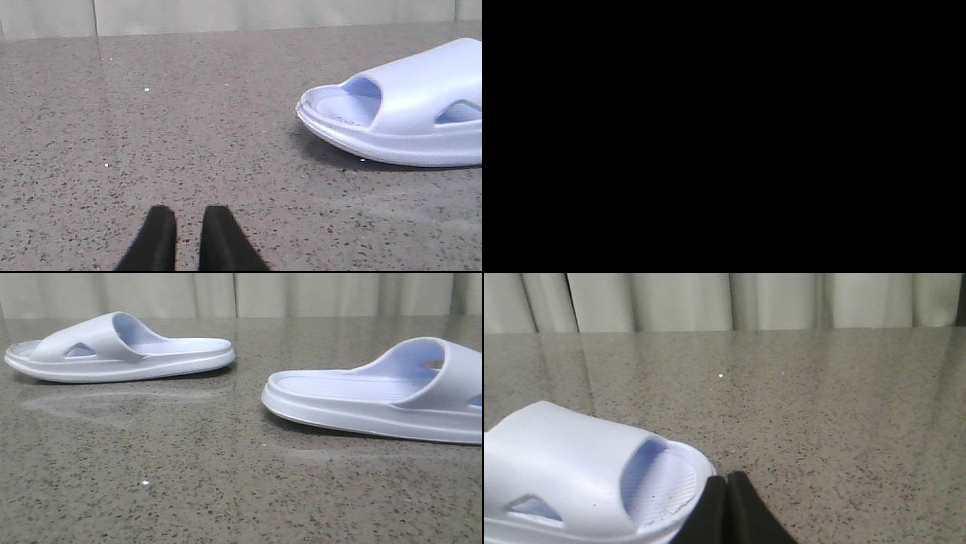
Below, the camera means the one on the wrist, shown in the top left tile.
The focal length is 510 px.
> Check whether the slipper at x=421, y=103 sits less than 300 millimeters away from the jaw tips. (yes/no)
Yes
